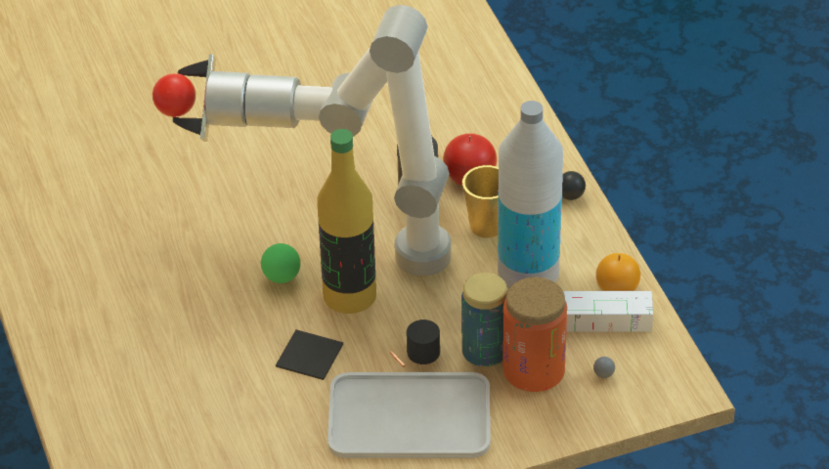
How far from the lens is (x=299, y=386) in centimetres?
336.0

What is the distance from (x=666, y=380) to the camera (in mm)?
3355

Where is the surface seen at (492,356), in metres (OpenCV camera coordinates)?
(0.106, 0.166, 3.359)

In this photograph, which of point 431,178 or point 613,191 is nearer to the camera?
point 431,178

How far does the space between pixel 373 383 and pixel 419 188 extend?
277 millimetres

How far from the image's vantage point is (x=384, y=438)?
328.6 centimetres

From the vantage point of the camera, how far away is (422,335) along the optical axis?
3.366 m

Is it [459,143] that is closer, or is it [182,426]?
[182,426]

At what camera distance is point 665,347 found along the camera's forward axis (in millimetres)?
3400

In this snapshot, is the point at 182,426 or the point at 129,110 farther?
the point at 129,110

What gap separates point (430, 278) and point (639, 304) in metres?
0.306

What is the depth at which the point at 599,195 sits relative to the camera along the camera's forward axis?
3.619 meters

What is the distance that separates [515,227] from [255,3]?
0.776 meters

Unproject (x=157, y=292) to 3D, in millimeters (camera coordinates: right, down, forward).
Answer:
(-364, 83, 3493)

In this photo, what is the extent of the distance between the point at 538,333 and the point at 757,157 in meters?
1.787

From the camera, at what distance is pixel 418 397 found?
131.41 inches

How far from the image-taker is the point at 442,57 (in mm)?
3852
